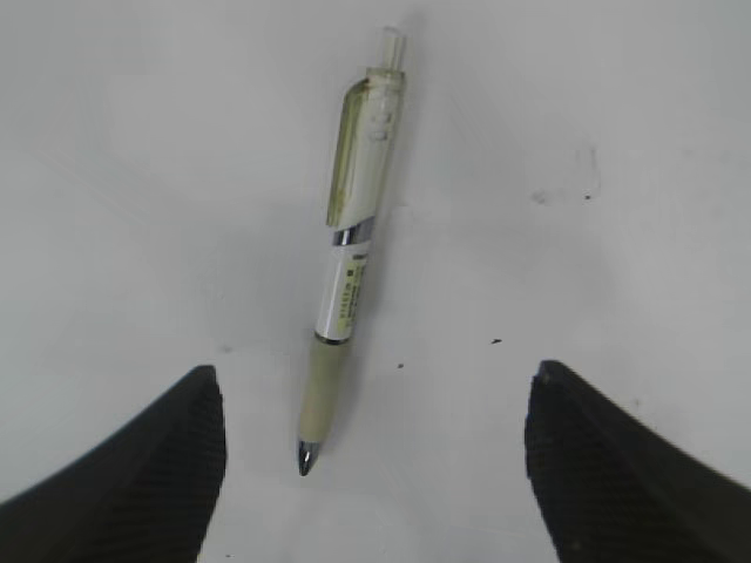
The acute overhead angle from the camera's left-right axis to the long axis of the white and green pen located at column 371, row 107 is 80°.
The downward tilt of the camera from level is 70°.
